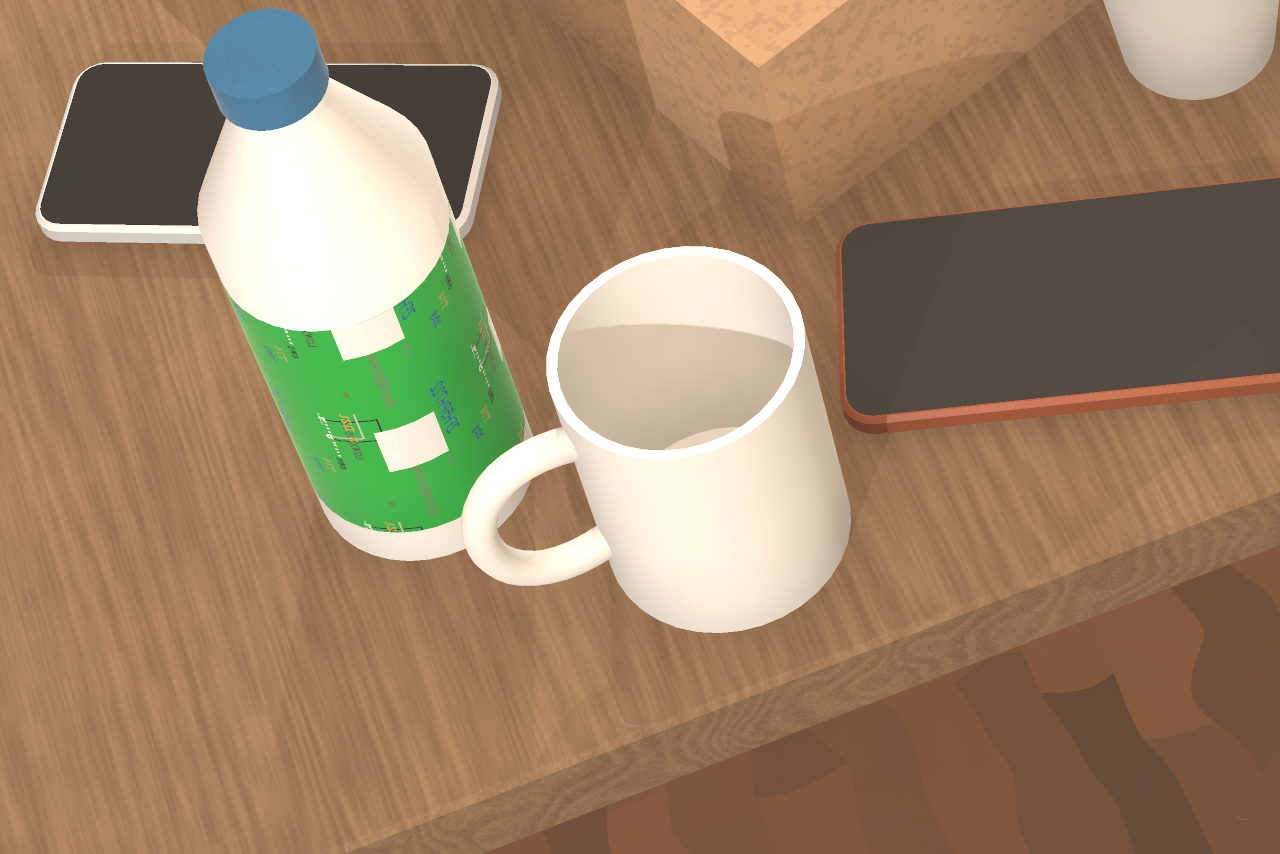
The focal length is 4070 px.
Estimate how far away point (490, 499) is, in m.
1.097
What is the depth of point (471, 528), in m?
1.104
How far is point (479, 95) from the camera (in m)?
1.261
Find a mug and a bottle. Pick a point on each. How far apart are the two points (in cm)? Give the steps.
Mug: at (672, 388), depth ≈ 115.7 cm
Bottle: at (353, 292), depth ≈ 107.3 cm
Gap across the image ≈ 8.8 cm
Depth gap = 115.7 - 107.3 = 8.4 cm
Straight-line distance = √(gap across the image² + depth gap²) = √(8.8² + 8.4²) = 12.2 cm
